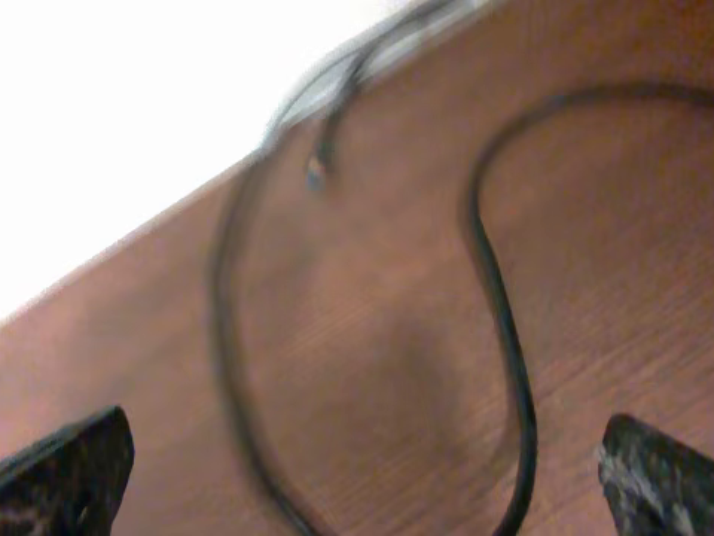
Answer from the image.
Which is the more faraway one, the spot at pixel [329, 206] or the spot at pixel [515, 356]?
spot at pixel [329, 206]
Which is the more faraway one, the spot at pixel [11, 85] or the spot at pixel [148, 253]?
spot at pixel [148, 253]
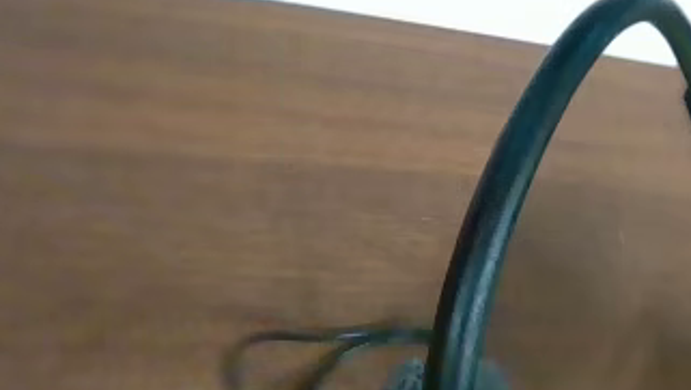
Which is the more faraway one, the spot at pixel [537, 263] or the spot at pixel [457, 307]?
spot at pixel [537, 263]
Which is the more faraway one, the spot at pixel [664, 166] or the spot at pixel [567, 358]?
spot at pixel [664, 166]
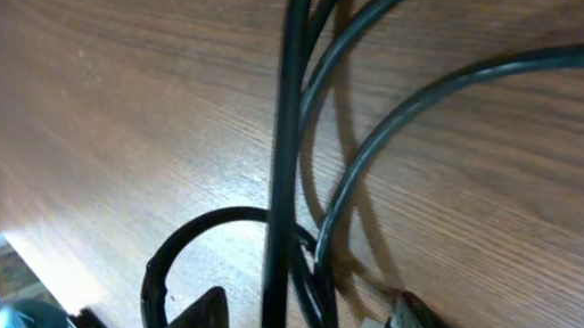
Which is the more faraway one, the spot at pixel [321, 226] or the spot at pixel [154, 124]?
spot at pixel [154, 124]
Which is the more faraway one, the spot at pixel [388, 310] or the spot at pixel [429, 29]?
spot at pixel [388, 310]
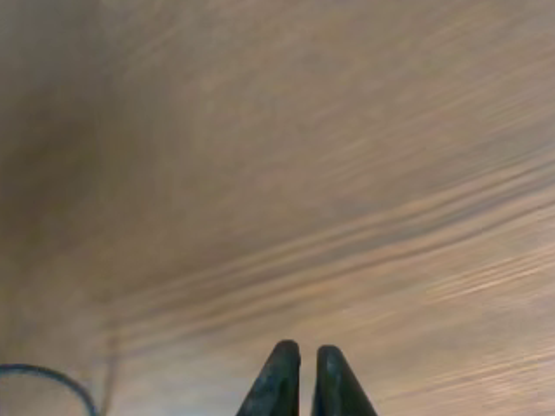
Which is the more faraway one, the spot at pixel [491, 364] or the spot at pixel [4, 277]?
spot at pixel [4, 277]
Which is the more faraway one, the spot at pixel [362, 110] or the spot at pixel [54, 84]?
spot at pixel [54, 84]
